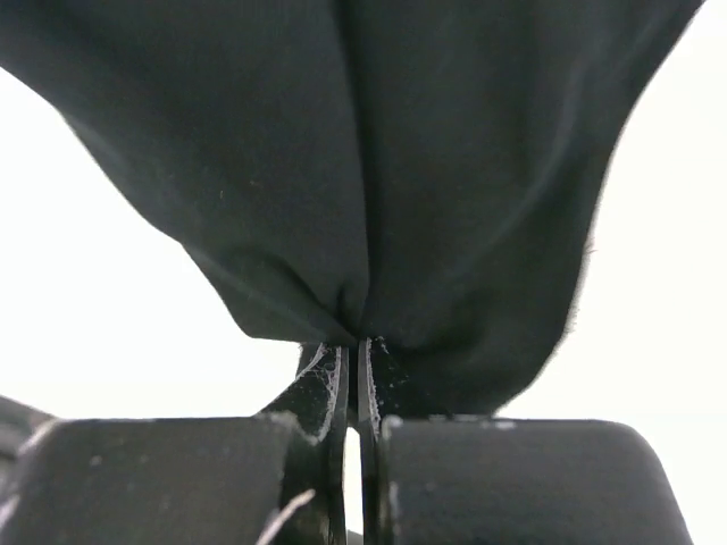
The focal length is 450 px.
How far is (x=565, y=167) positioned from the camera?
0.168 metres

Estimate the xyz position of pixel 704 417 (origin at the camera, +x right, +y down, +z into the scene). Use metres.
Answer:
(0.169, 0.071, 0.216)

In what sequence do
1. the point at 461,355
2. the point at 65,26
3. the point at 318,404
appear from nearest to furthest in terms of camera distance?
the point at 318,404 → the point at 65,26 → the point at 461,355

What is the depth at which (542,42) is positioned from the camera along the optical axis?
5.92 inches

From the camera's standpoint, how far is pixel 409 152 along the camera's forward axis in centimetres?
15.5

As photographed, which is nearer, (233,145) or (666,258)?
(233,145)

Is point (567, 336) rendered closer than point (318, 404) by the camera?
No

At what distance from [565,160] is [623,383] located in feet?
0.389

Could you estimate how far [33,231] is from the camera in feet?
0.690

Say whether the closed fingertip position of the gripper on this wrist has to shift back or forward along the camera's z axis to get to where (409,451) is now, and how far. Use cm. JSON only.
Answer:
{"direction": "back", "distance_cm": 11.6}

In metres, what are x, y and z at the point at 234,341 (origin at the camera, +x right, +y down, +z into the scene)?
(-0.062, 0.033, 0.216)

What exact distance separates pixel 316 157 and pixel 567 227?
10.5cm

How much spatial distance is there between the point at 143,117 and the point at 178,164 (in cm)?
1.8

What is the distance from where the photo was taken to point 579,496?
0.030m

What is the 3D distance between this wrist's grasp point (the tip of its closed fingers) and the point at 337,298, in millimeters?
14

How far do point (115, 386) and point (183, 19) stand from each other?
0.574 feet

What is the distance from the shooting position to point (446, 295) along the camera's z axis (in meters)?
0.165

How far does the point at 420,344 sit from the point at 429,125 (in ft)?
0.257

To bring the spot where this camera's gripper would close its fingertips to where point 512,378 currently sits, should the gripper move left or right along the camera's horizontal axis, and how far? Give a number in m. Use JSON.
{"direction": "right", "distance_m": 0.066}

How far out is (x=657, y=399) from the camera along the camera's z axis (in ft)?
0.707

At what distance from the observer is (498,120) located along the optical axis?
156mm

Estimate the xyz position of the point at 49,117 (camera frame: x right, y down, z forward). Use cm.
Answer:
(-14.3, -7.1, 20.1)

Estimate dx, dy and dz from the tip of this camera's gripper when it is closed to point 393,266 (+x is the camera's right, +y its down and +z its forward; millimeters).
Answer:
(14, -23, 12)

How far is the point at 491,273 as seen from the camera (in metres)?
0.169

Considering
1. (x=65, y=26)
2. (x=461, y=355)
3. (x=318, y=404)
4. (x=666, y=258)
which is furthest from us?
(x=666, y=258)

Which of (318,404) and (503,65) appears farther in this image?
(503,65)

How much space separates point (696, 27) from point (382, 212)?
0.526 feet
